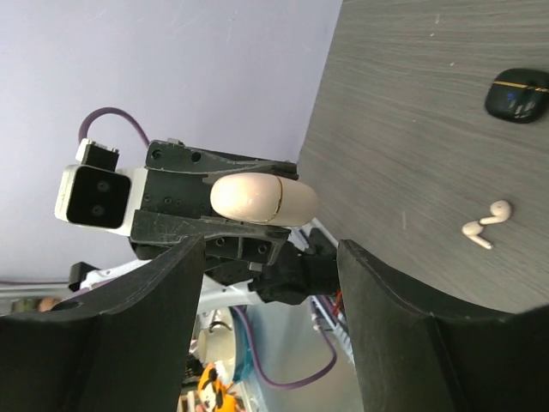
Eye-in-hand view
Tell me whether the cream-white earbud at 472,229 is left or right of the end effector. right
How far must the end effector move forward until its tips are level with the cream-white earbud at 472,229? 0.111 m
